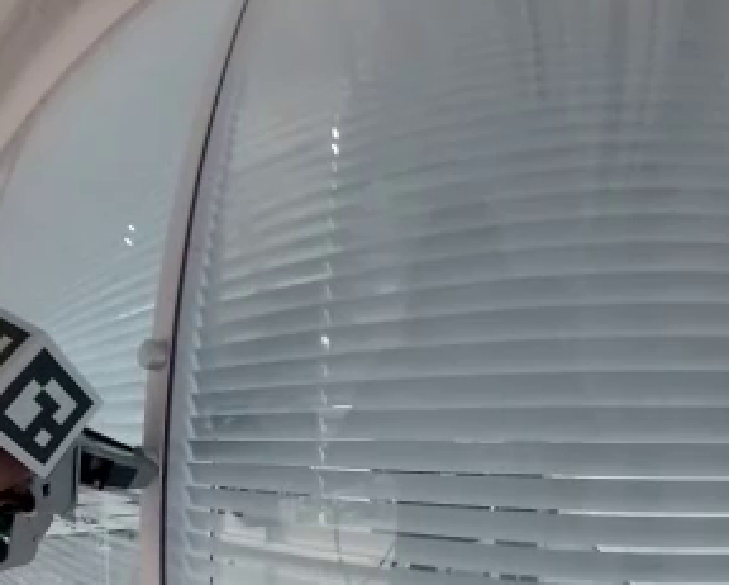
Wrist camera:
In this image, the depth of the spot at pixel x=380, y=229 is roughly 330 millimeters.
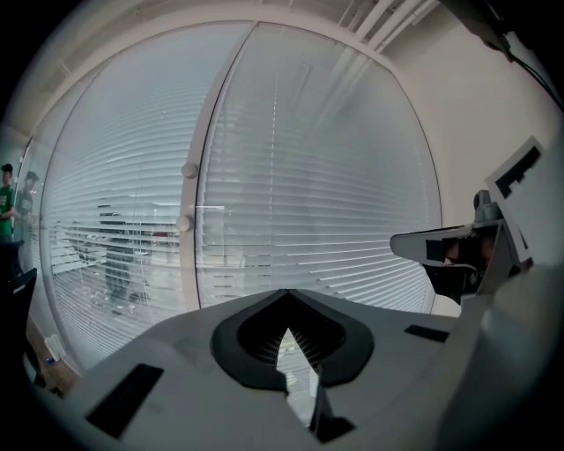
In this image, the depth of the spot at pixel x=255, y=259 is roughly 280 millimeters.
